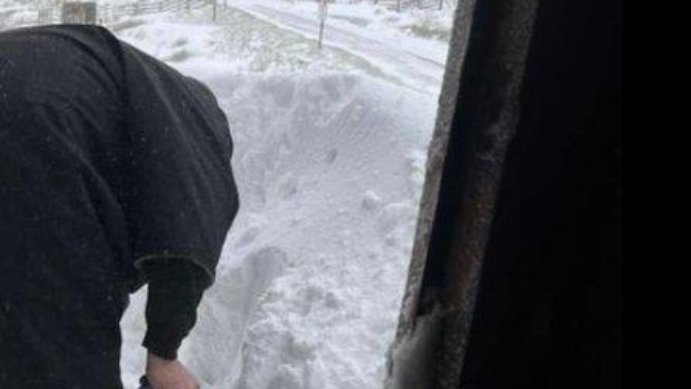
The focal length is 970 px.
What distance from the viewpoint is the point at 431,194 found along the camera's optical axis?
32.1 inches

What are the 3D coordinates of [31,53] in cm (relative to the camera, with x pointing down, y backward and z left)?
(-29, -197, 65)

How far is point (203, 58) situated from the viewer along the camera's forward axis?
15.2 metres

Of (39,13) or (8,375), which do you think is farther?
(39,13)

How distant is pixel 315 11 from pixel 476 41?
22206 mm

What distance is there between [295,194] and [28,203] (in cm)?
213

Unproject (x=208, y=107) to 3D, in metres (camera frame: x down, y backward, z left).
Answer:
(-0.20, -2.19, 0.31)

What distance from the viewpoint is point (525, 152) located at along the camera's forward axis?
0.74 metres

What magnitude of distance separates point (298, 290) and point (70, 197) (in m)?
1.31

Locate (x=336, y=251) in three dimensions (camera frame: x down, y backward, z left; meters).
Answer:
(0.19, -3.29, 0.03)

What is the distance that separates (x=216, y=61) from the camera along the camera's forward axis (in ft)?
48.9

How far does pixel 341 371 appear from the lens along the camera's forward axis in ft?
8.85

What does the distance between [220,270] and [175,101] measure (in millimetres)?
1730

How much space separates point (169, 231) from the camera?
6.34ft

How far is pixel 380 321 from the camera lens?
292cm

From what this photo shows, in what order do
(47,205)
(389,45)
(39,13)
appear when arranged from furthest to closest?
(39,13) → (389,45) → (47,205)

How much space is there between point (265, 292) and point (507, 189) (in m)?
2.57

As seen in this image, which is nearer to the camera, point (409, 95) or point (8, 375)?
point (8, 375)

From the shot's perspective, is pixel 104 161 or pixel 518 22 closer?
pixel 518 22

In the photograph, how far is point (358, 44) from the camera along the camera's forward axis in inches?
676

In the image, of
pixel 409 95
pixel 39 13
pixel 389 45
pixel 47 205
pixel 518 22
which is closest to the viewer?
pixel 518 22

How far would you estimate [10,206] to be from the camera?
6.24 ft

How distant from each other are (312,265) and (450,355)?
2491 mm
